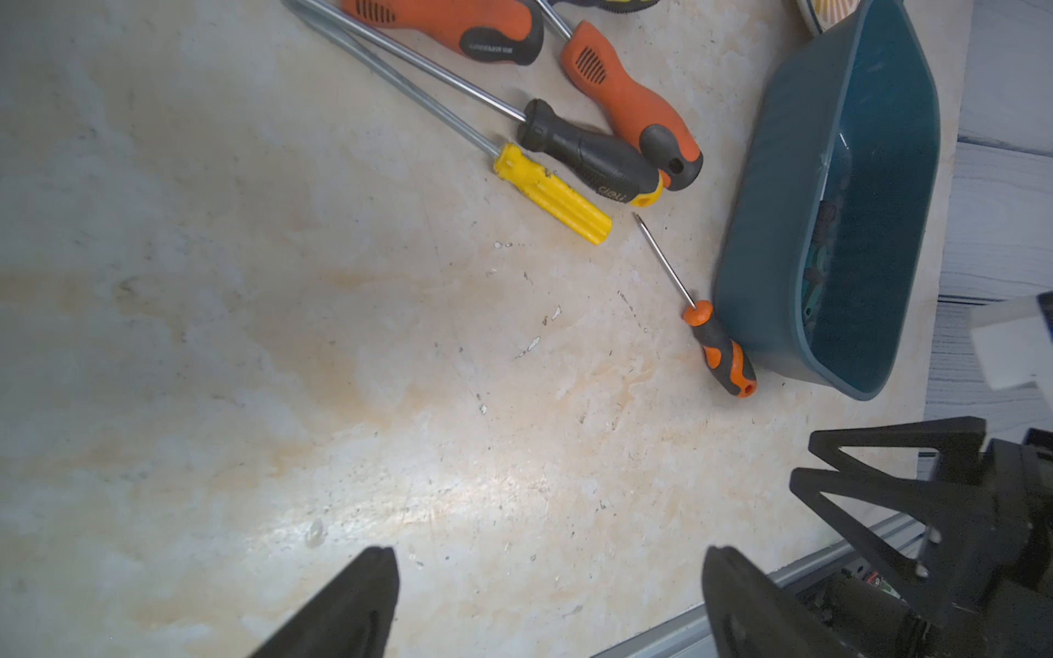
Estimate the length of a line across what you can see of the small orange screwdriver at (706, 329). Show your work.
Actual span ≈ 15.1 cm
Edges: (635, 213), (748, 396)
Span in the image = √((748 - 635)² + (396 - 213)²) = 215 px
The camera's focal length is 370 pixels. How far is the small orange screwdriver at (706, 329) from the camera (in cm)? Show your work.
Depth = focal length × actual span / span in the image = 370 × 15.1 / 215 = 26.0 cm
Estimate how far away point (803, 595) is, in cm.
35.3
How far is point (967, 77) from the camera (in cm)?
51.2
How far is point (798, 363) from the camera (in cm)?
23.1
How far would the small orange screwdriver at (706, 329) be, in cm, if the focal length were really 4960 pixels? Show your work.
Depth = focal length × actual span / span in the image = 4960 × 15.1 / 215 = 348.4 cm
